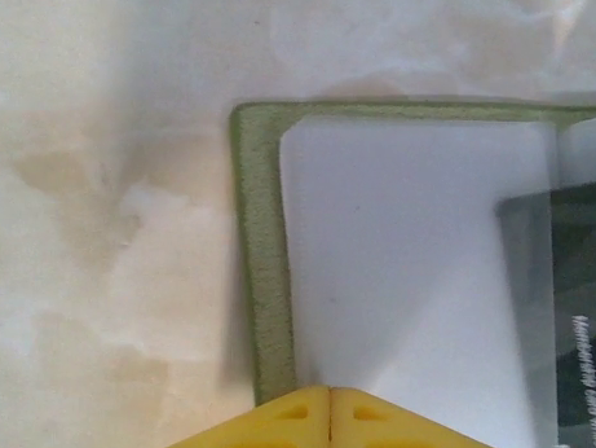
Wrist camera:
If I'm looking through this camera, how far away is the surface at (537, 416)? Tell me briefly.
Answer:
From where the picture was taken, the surface at (537, 416) is about 10.9 centimeters away.
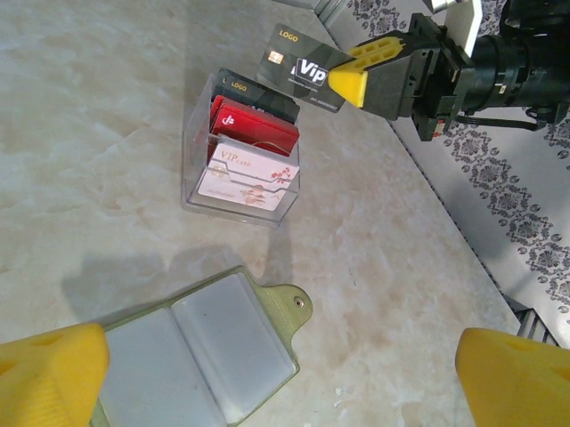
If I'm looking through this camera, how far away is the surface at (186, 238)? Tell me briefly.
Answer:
From where the picture was taken, the surface at (186, 238) is about 30.5 centimeters away.
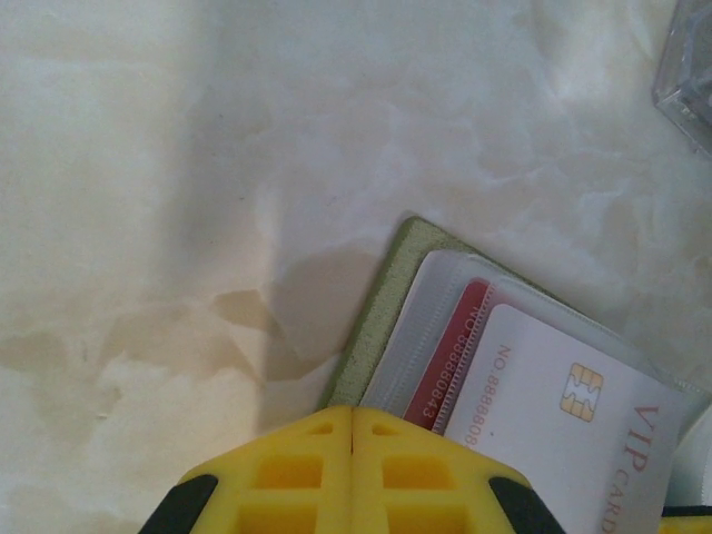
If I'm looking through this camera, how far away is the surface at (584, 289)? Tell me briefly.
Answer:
From where the picture was taken, the surface at (584, 289) is about 13.4 centimeters away.
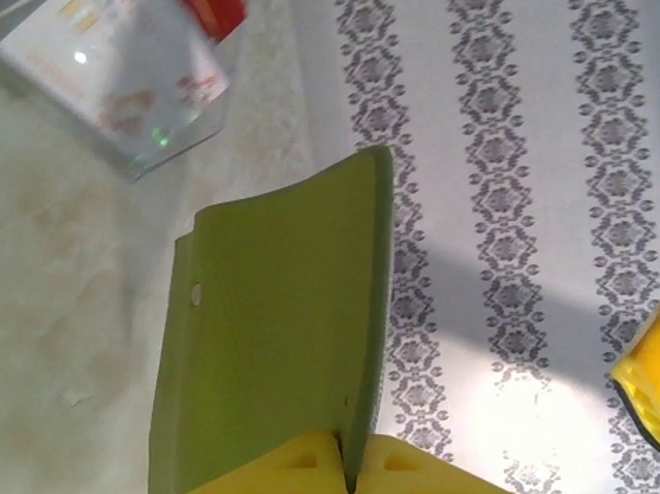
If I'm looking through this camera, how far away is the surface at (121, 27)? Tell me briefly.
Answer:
From where the picture was taken, the surface at (121, 27) is about 20.3 centimeters away.
